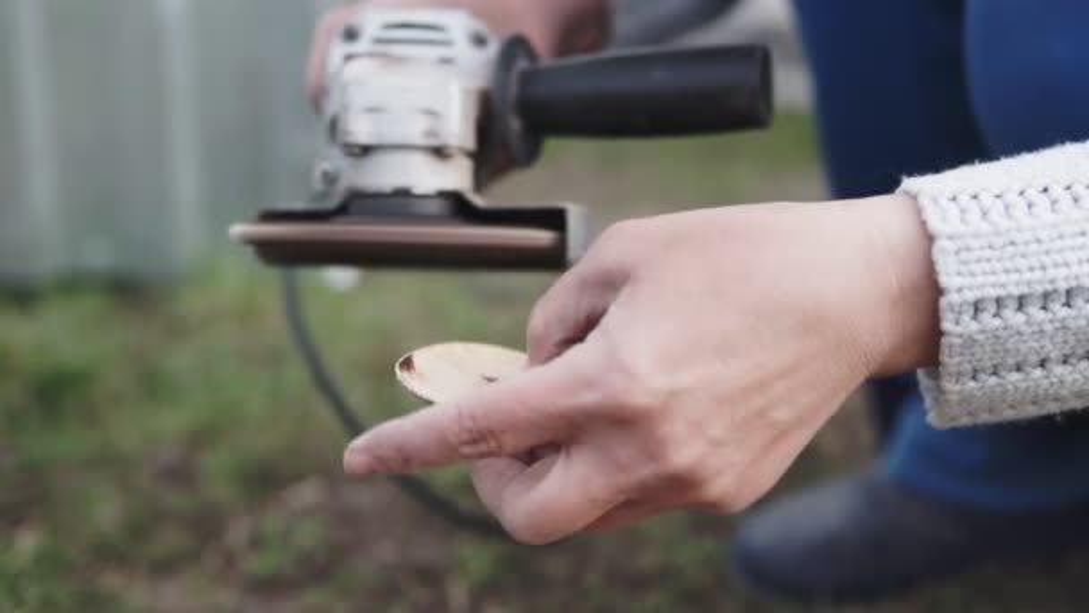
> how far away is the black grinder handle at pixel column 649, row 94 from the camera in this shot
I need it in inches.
The camera is separated from the black grinder handle at pixel column 649, row 94 by 33.2 inches.
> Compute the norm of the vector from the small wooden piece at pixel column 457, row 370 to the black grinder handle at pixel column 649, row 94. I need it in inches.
From the small wooden piece at pixel column 457, row 370 to the black grinder handle at pixel column 649, row 94 it is 7.3 inches.
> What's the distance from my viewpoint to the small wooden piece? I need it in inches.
The distance from the camera to the small wooden piece comes out to 28.0 inches.
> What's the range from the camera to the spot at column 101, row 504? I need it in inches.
The depth of the spot at column 101, row 504 is 40.2 inches.
